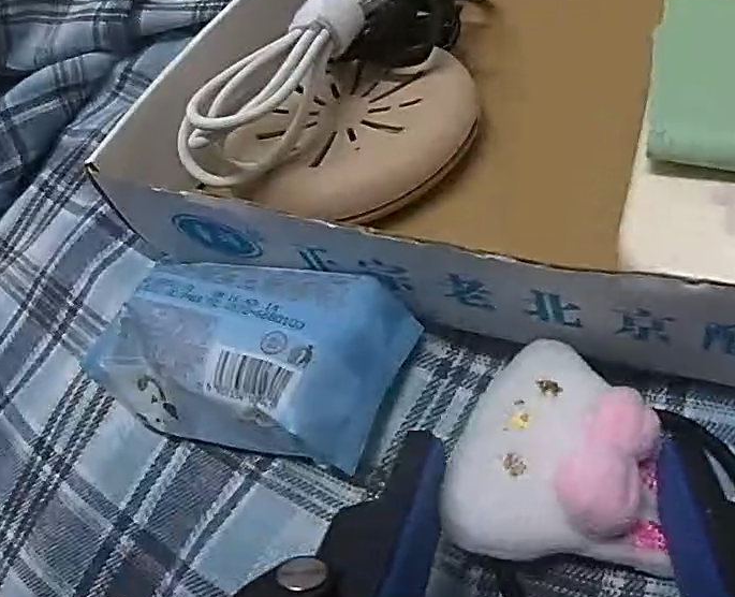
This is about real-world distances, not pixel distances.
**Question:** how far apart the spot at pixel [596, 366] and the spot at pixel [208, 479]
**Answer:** About 9.8 cm

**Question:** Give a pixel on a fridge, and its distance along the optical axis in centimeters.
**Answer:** Not in the image

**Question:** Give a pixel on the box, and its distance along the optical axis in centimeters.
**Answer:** [547, 305], 12.7 cm

